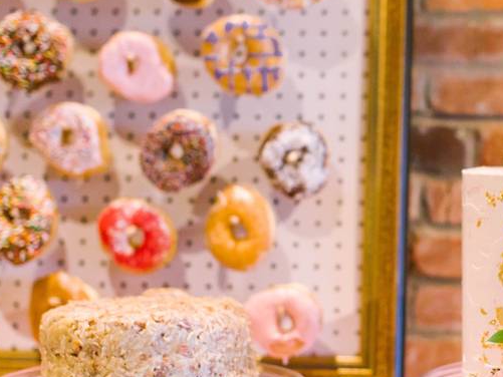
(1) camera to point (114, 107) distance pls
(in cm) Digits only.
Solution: 158.7
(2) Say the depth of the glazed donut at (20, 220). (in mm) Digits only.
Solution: 1565
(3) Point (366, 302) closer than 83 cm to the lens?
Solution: No.
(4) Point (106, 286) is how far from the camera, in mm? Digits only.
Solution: 1590
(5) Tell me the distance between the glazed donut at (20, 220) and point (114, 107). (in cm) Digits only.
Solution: 15.5
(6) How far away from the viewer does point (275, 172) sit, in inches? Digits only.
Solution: 61.1
